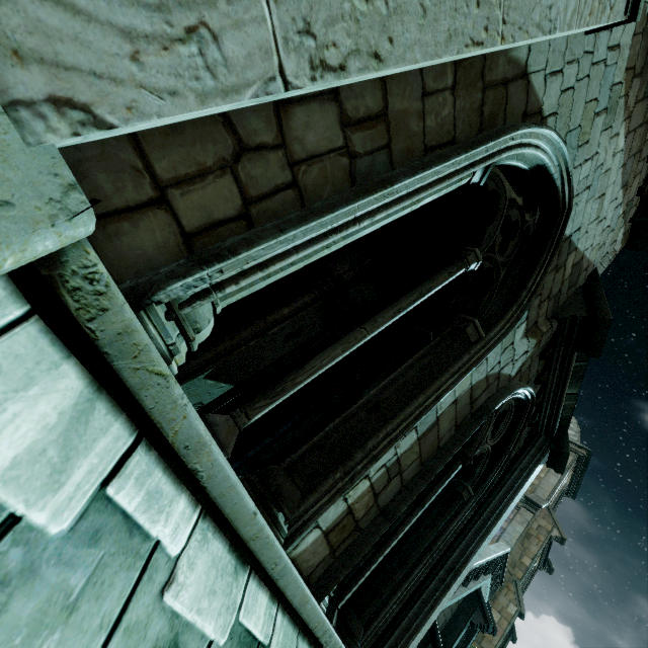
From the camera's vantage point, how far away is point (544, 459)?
6312mm

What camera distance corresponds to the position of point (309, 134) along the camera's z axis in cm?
161

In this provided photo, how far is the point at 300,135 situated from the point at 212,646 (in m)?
2.72

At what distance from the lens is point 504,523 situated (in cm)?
1867

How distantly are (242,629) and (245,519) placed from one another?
776 mm

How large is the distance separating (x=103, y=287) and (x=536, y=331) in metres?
5.14

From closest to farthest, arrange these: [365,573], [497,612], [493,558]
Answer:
[365,573] → [493,558] → [497,612]

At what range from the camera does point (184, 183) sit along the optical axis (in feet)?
4.43

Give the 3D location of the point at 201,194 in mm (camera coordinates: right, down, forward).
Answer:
(-526, -557, 1397)

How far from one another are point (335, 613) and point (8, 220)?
461cm

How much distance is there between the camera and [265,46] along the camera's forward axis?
3.59 ft

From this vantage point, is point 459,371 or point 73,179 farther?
point 459,371

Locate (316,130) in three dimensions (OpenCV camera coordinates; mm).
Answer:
(-38, -974, 1627)

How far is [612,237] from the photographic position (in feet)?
18.3

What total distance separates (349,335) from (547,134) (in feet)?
8.17

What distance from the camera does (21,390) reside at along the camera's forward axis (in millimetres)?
997

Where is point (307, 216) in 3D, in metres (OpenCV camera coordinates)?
(-0.08, -0.53, 1.59)

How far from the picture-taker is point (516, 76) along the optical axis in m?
2.51

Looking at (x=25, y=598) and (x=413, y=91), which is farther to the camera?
(x=413, y=91)

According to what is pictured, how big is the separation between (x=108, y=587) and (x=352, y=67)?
2.24 m

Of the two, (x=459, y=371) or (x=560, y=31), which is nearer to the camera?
(x=560, y=31)

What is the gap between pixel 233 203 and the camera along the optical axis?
1.49 m

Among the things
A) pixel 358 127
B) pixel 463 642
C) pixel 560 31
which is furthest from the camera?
pixel 463 642
